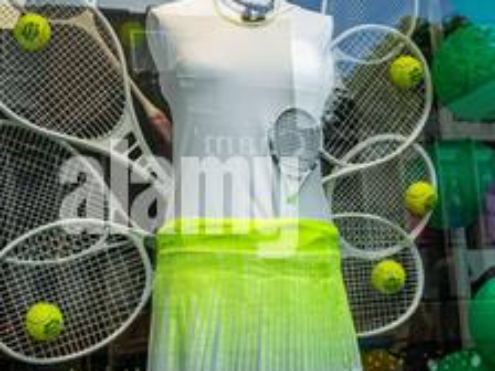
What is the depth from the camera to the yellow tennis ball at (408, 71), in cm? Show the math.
Edge pixels: (388, 71), (424, 71)
Real size across the line of sight ≈ 8.1 cm
Apparent size = 424 - 388 = 36 px
Focal length ≈ 960 px
Distance from the camera = focal length · real size / apparent size = 960 · 8.1 / 36 = 216.0 cm
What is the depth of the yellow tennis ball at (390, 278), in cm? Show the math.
Edge pixels: (370, 276), (406, 276)
Real size across the line of sight ≈ 8.0 cm
Apparent size = 406 - 370 = 36 px
Distance from the camera = focal length · real size / apparent size = 960 · 8.0 / 36 = 213.3 cm
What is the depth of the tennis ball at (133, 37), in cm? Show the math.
Edge pixels: (130, 19), (130, 50)
Real size across the line of sight ≈ 6.6 cm
Apparent size = 50 - 19 = 31 px
Distance from the camera = focal length · real size / apparent size = 960 · 6.6 / 31 = 204.4 cm
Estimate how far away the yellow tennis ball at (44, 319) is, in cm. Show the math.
Edge pixels: (23, 321), (64, 321)
Real size across the line of sight ≈ 8.0 cm
Apparent size = 64 - 23 = 41 px
Distance from the camera = focal length · real size / apparent size = 960 · 8.0 / 41 = 187.3 cm
